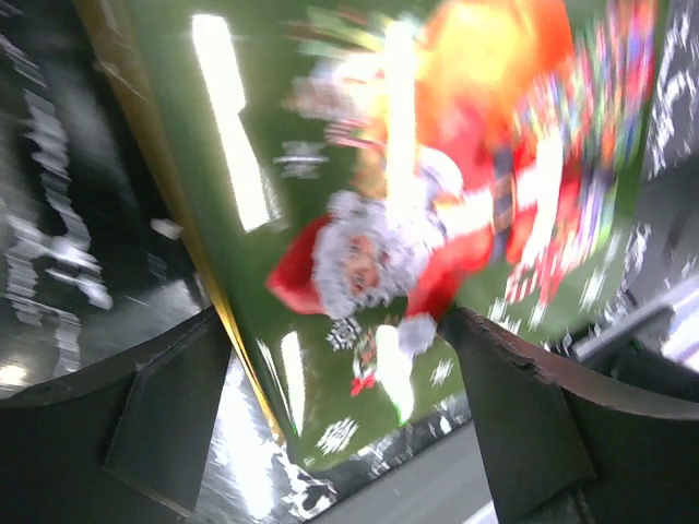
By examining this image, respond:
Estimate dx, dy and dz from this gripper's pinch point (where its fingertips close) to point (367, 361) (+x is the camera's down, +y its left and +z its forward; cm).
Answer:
(1.2, -0.7, -1.0)

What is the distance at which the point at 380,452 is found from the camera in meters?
0.272

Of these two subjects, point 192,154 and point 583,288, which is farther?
point 583,288

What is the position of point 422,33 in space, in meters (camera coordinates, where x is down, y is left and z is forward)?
(-0.057, -0.017, 0.104)

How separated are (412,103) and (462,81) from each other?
17 mm

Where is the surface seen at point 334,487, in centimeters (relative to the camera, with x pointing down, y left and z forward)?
(13.6, 1.0, 25.9)

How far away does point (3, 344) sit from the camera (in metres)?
0.139

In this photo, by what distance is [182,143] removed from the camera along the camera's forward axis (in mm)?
89

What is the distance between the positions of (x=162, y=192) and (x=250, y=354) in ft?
0.232

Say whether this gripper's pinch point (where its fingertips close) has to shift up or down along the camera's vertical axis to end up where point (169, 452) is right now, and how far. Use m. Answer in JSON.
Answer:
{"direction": "down", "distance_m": 0.024}

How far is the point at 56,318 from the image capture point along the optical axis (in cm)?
14.4

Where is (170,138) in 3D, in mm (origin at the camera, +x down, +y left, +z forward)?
(-27, 38, 88)

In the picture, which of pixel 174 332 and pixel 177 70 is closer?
pixel 177 70

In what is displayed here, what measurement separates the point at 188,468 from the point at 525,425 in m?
0.084

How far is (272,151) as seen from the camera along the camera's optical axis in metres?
0.097

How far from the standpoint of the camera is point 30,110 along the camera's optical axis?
122 millimetres

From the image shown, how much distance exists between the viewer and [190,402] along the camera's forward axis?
4.31 inches

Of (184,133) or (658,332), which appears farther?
(658,332)

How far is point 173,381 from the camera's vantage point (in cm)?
9.9

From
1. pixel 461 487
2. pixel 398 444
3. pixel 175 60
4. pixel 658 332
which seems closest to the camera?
pixel 175 60

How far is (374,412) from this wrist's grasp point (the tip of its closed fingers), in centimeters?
3.5

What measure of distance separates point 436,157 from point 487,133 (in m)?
0.020

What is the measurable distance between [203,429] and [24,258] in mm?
80

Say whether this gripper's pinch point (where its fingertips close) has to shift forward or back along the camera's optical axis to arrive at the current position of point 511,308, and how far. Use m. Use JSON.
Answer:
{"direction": "forward", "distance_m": 0.019}

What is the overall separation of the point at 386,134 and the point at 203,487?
18.8 centimetres

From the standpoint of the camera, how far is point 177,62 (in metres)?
0.082

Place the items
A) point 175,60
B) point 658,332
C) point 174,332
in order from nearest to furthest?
point 175,60, point 174,332, point 658,332
